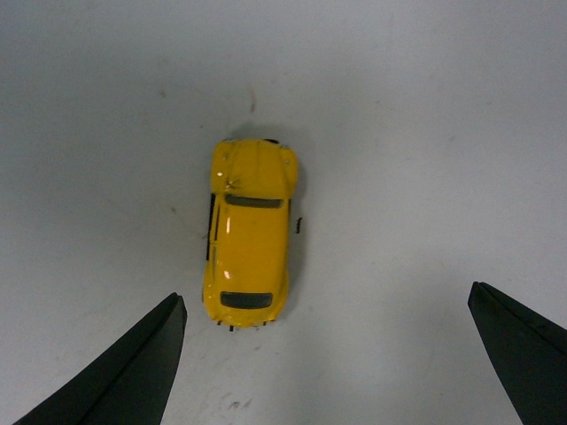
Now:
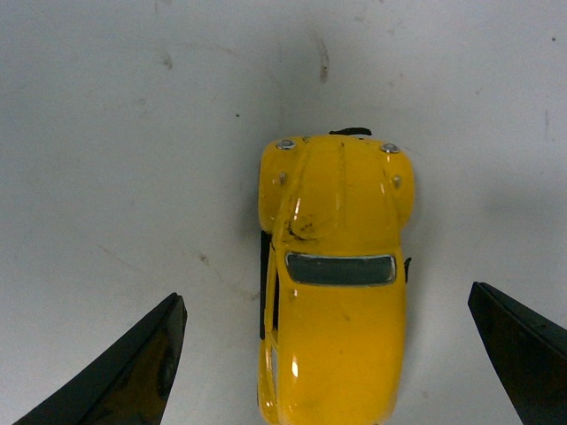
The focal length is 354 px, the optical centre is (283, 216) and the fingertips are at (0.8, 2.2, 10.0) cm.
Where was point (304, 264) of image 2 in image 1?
[234, 199]
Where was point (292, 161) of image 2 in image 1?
[231, 148]
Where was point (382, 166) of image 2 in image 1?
[279, 154]
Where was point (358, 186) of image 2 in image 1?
[265, 162]
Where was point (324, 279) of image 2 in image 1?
[244, 204]
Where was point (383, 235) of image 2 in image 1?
[277, 187]
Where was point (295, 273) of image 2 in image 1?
[228, 203]
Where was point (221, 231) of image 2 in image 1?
[186, 193]
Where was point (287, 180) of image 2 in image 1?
[228, 157]
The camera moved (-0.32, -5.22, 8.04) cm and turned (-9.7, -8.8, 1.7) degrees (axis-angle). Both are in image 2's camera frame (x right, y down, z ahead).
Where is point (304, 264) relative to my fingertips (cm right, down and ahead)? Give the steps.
Same point in image 1: (234, 199)
Lens distortion: small
Corrected for the turn = (234, 199) rotated by (9.7, 8.8, -1.7) degrees = (287, 139)
Shift in y = 139 - 264 = -125 px
Pixels from centre = 139 - 216 = -77 px
Depth = (focal length * move down - pixels from centre * move ahead) / shift = (354 * (-5.22) - (-77) * 8.04) / (-125) = (-1847.88 - (-619.08)) / (-125) = -1228.8 / (-125) = 9.8 cm
Right of the camera = (x - centre x) * depth / focal length = (304 - 283) * 9.8 / 354 = 0.6 cm
Down from the camera = (y - centre y) * depth / focal length = (264 - 216) * 9.8 / 354 = 1.3 cm
From the fingertips = (right, down, depth) - fingertips = (0.6, 1.3, 9.8) - (0.8, 2.2, 10.0) = (-0.2, -0.9, -0.2) cm
If I closed now, would that point be between the fingertips? yes
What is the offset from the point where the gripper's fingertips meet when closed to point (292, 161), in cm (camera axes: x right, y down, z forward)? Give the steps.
Same point in image 1: (231, 148)
Lens distortion: small
Corrected for the turn = (231, 148) rotated by (9.7, 8.8, -1.7) degrees = (282, 85)
Shift in y = 85 - 161 = -76 px
Pixels from centre = 85 - 216 = -131 px
Depth = (focal length * move down - pixels from centre * move ahead) / shift = (354 * (-5.22) - (-131) * 8.04) / (-76) = (-1847.88 - (-1053.24)) / (-76) = -794.64 / (-76) = 10.5 cm
Right of the camera = (x - centre x) * depth / focal length = (292 - 283) * 10.5 / 354 = 0.3 cm
Down from the camera = (y - centre y) * depth / focal length = (161 - 216) * 10.5 / 354 = -1.6 cm
From the fingertips = (right, down, depth) - fingertips = (0.3, -1.6, 10.5) - (0.8, 2.2, 10.0) = (-0.5, -3.8, 0.5) cm
If I closed now, would that point be between the fingertips? no
